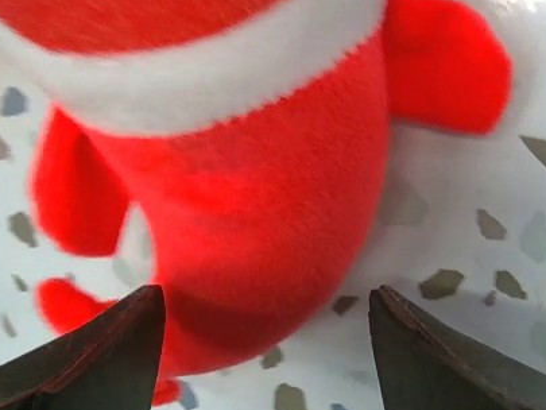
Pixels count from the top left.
[request] distance gripper fingertips→the toy at [227, 50] in centimeters? No need to be exact. Reply in plain English.
[reply] Distance from the claw tips to the toy at [227, 50] is estimated at 7 cm.
